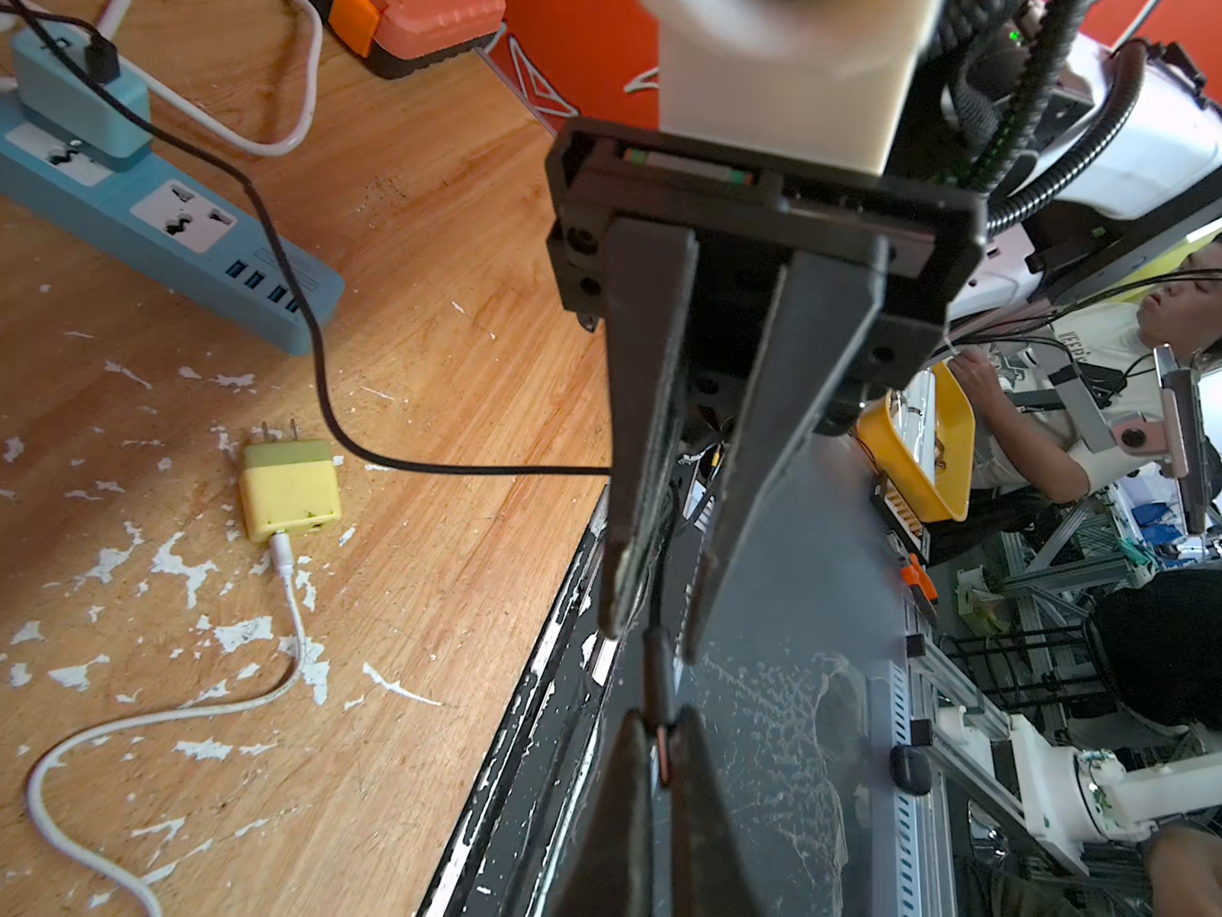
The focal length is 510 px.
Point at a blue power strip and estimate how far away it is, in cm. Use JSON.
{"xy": [149, 215], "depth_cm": 27.5}
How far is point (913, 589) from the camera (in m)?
0.783
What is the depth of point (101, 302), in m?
0.272
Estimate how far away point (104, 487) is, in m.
0.246
